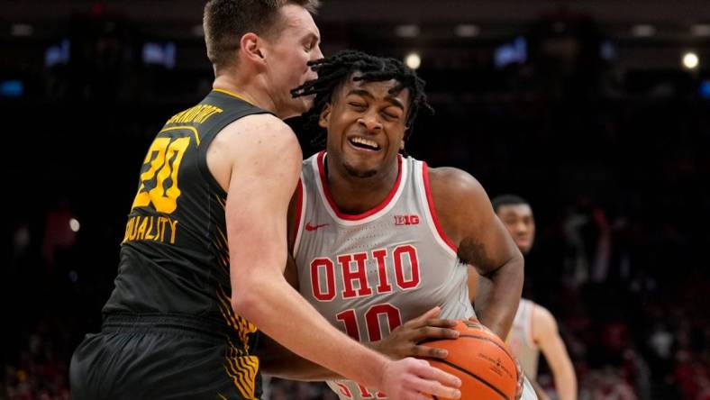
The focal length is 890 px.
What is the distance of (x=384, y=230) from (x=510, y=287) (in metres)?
0.56

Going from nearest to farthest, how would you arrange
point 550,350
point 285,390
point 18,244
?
1. point 550,350
2. point 285,390
3. point 18,244

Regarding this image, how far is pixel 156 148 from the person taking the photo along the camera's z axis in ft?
8.82

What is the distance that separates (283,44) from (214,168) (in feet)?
1.97

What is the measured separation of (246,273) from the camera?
7.54 ft

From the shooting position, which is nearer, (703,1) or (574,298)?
(574,298)

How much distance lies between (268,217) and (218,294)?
32cm

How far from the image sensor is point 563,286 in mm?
13039

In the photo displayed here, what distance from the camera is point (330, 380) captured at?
10.7 ft

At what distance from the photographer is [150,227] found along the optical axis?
2.57m

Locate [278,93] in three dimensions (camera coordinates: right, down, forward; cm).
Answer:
(-25, -35, 292)

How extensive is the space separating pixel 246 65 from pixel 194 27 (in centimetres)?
1476

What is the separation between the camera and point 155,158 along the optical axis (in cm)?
266

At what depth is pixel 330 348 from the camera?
2.27 meters

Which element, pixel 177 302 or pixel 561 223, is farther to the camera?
pixel 561 223

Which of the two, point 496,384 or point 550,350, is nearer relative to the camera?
point 496,384

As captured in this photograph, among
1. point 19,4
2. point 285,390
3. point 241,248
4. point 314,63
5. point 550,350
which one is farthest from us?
point 19,4

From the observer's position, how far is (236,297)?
2299 millimetres

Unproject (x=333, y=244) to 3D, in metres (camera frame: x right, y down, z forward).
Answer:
(-0.07, 0.16, 3.10)

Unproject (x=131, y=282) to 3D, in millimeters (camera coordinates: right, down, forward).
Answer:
(-637, 235, 2543)

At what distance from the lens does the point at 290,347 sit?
2.30 meters

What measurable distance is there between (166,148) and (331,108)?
0.70 m

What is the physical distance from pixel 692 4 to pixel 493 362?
1562cm
